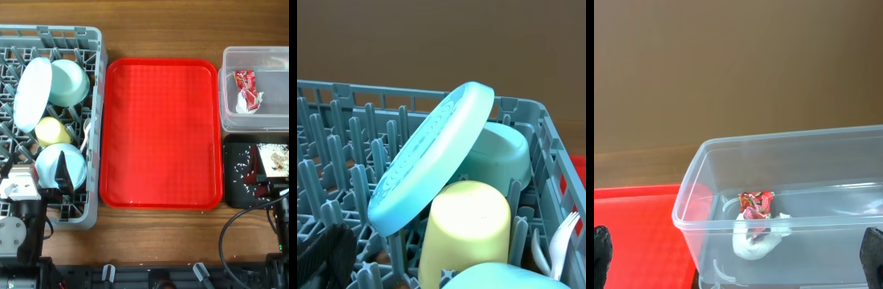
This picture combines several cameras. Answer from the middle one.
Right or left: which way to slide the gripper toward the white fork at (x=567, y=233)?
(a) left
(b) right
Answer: b
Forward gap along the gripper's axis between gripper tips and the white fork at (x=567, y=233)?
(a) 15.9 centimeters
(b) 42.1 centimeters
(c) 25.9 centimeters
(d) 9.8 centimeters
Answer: d
